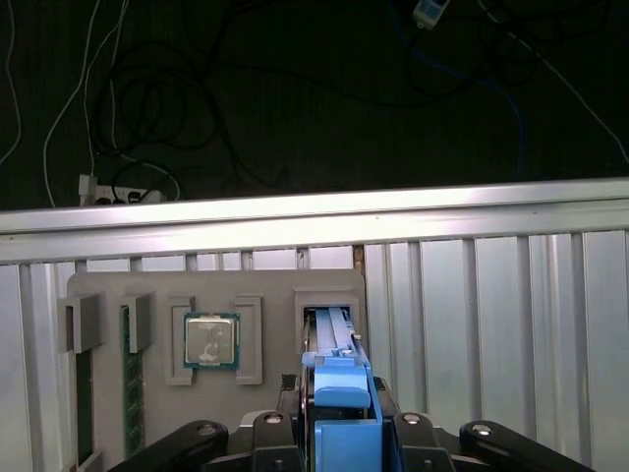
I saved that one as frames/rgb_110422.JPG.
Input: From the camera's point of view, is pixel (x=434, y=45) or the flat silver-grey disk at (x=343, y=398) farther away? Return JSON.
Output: {"answer": "pixel (x=434, y=45)"}
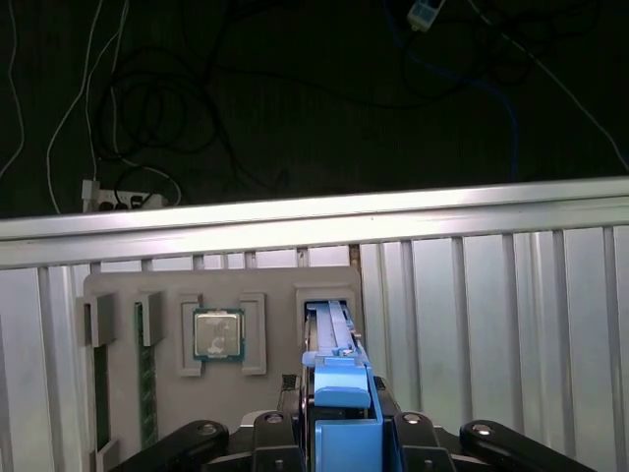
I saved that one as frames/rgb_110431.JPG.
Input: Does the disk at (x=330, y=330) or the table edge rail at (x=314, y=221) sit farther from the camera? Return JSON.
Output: {"answer": "table edge rail"}
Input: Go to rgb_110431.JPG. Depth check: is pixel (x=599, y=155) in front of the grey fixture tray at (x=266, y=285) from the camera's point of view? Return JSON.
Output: {"answer": false}
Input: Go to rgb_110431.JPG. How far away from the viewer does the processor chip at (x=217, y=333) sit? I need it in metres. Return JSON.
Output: {"answer_m": 0.279}
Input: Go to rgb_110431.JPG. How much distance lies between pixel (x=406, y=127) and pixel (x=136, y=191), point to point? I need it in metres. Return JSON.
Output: {"answer_m": 0.806}
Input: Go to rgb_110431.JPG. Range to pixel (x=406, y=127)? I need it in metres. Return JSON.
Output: {"answer_m": 1.129}
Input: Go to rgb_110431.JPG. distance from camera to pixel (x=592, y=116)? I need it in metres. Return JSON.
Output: {"answer_m": 1.147}
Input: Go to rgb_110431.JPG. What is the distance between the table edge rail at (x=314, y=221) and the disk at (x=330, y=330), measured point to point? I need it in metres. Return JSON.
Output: {"answer_m": 0.124}
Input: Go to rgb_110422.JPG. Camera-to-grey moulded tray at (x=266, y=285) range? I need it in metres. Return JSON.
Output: {"answer_m": 0.272}
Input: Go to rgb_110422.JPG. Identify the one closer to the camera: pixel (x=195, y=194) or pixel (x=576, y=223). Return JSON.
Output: {"answer": "pixel (x=576, y=223)"}
